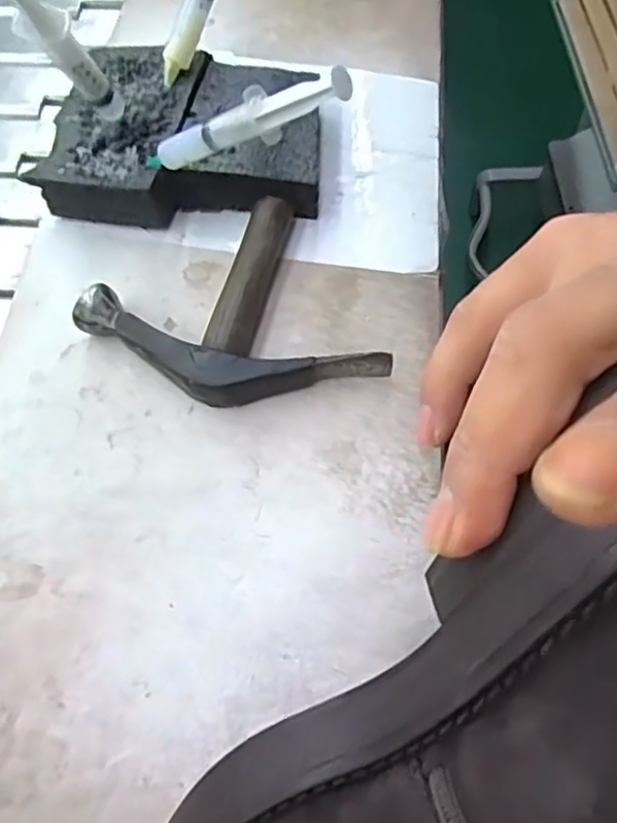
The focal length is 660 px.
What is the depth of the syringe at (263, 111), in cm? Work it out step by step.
Opposite edges: (157, 146), (353, 88)
True span: about 10.6 cm
Span in pixels = sqrt((353 - 157)^2 + (146 - 88)^2) = 204 px
Distance from the camera = focal length * true span / span in pixels = 660 * 10.6 / 204 = 34.3 cm
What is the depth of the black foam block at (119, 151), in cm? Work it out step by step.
Opposite edges: (20, 176), (319, 176)
True span: about 19.1 cm
Span in pixels = 319 - 20 = 299 px
Distance from the camera = focal length * true span / span in pixels = 660 * 19.1 / 299 = 42.2 cm
